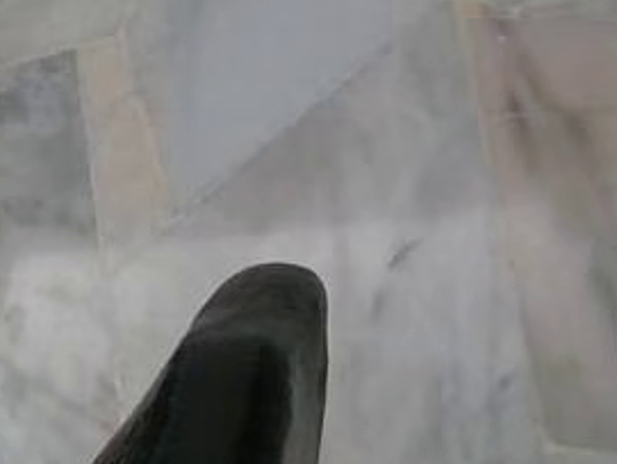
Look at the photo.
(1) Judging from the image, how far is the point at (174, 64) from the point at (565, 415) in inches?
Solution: 16.7
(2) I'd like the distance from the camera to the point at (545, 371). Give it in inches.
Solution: 26.5
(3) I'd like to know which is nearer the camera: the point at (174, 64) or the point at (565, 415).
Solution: point at (565, 415)
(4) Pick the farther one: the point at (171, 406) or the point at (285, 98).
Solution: point at (285, 98)
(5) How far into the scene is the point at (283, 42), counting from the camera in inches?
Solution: 29.9
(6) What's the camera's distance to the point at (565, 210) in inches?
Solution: 26.8
